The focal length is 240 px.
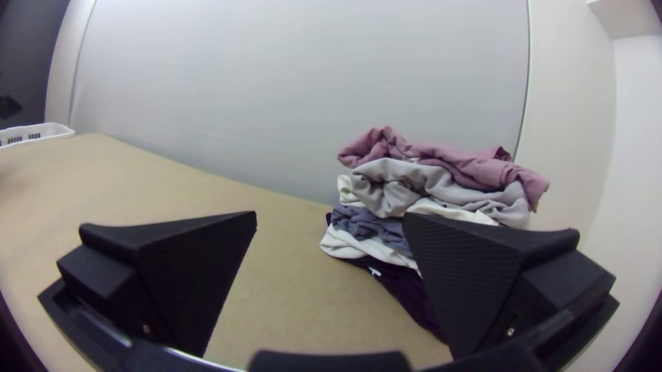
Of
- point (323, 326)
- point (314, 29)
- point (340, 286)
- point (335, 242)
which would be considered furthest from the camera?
point (314, 29)

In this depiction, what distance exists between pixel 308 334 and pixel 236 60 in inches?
24.58

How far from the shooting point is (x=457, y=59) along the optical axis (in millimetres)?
562

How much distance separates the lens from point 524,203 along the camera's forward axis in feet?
0.577

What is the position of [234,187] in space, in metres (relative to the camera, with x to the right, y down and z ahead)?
(-0.232, 0.071, 0.527)

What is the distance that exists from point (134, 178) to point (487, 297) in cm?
59.7

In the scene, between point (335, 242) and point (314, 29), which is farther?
point (314, 29)

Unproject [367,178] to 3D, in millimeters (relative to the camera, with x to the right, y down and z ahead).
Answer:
(45, 25, 291)

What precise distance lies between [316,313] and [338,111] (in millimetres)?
470

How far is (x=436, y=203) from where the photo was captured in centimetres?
25.1

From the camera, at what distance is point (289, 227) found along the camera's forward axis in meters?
0.414

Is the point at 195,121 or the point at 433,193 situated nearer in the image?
the point at 433,193

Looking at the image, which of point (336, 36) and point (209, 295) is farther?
point (336, 36)

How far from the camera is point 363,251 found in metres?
0.320

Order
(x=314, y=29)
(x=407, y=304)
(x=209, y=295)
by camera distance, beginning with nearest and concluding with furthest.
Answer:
(x=209, y=295) < (x=407, y=304) < (x=314, y=29)

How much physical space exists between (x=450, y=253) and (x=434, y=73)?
0.616 meters

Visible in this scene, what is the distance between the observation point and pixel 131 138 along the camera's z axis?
59.4 cm

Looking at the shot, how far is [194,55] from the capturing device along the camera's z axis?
0.558 m

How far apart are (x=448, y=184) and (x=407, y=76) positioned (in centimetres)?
41.2

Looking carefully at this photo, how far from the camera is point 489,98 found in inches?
22.86

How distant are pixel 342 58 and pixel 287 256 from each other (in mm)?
474

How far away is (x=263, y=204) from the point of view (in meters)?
0.482

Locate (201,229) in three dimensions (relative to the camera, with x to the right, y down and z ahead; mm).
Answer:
(-40, 22, 62)
